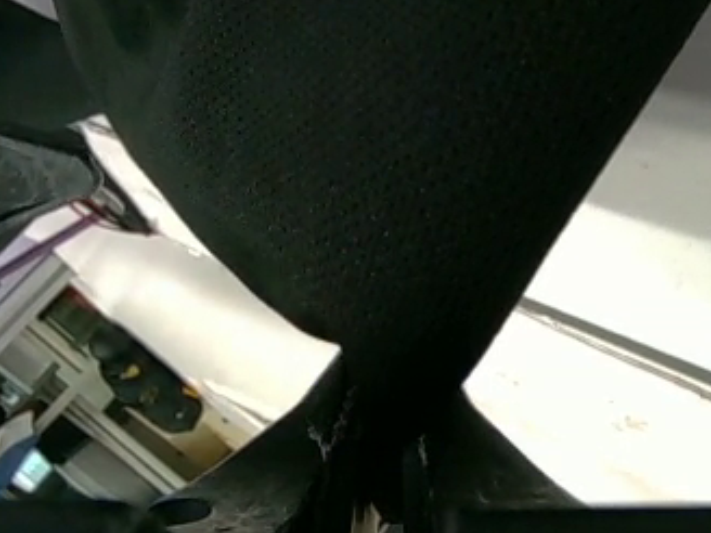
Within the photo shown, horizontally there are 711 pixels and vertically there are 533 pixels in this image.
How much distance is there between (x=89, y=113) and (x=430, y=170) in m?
0.221

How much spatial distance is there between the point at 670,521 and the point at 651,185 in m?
0.146

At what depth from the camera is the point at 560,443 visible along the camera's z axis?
13.27 inches

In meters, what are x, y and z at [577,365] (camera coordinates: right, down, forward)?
(0.069, 0.031, 0.263)

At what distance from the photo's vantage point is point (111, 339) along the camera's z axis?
0.933 meters

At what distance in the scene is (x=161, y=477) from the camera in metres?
2.422

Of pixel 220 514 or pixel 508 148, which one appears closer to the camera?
pixel 220 514

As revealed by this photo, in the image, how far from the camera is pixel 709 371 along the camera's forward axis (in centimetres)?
21.4

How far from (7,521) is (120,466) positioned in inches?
101.49

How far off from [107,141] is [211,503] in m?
0.356

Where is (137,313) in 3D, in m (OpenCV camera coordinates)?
(-0.204, 0.043, 0.829)

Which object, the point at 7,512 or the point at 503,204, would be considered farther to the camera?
the point at 503,204

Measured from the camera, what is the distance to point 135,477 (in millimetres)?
2438

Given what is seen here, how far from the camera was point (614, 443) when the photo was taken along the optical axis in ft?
0.972

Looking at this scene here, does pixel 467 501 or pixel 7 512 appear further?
pixel 467 501

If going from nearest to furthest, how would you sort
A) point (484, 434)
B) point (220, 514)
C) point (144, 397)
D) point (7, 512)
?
point (7, 512) → point (220, 514) → point (484, 434) → point (144, 397)

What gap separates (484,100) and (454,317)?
3.2 cm

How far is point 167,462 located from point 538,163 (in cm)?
248.1

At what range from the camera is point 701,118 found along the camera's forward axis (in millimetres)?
145

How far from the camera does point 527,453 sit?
9.0 centimetres

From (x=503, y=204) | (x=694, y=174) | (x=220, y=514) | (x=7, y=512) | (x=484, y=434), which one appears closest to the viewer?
(x=7, y=512)

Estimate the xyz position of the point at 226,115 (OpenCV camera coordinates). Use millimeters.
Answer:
(-21, -25, 146)

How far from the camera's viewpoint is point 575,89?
0.361 feet
